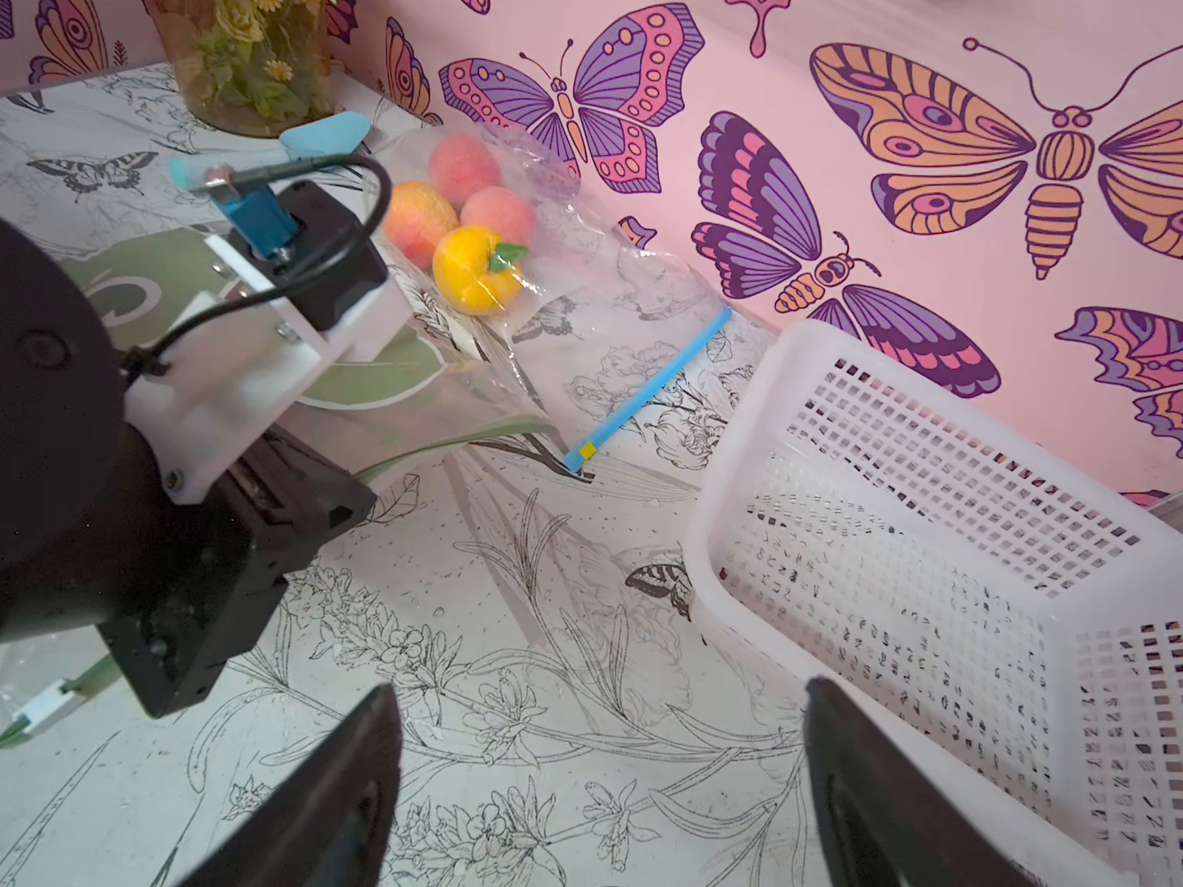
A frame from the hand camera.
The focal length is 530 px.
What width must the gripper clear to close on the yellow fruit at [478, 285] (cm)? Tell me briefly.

Close to 7.3 cm.

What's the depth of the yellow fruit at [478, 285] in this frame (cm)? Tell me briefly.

Somewhere near 43.4 cm.

